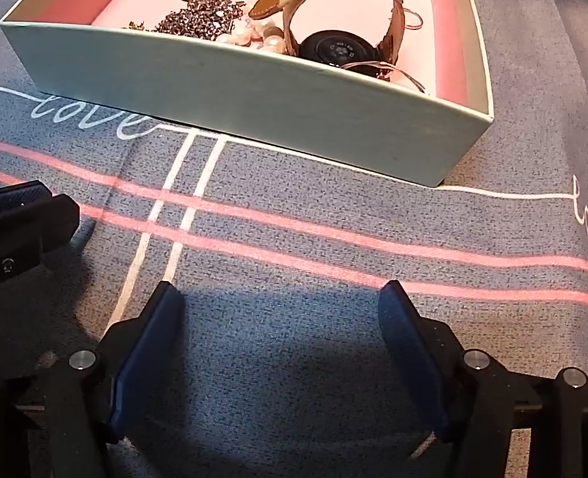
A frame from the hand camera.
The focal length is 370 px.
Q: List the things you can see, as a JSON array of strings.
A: ["open box", "watch with a brown strap", "dark beaded item", "pale pink beads", "patterned cloth", "gripper jaws"]
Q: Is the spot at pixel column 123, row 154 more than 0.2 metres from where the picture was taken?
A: No.
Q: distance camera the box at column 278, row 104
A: Roughly 0.120 metres.
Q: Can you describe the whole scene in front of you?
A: My gripper is open above a blue-grey cloth printed with pink and white lines and some lettering. Beyond it is an open container holding several accessories, partly cut off by the top of the view.
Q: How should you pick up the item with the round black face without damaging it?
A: I should grip it gently by its brown strap and avoid pressing on the face or snagging nearby items.
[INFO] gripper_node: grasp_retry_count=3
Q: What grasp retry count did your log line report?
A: The log line reported a grasp retry count of 3.
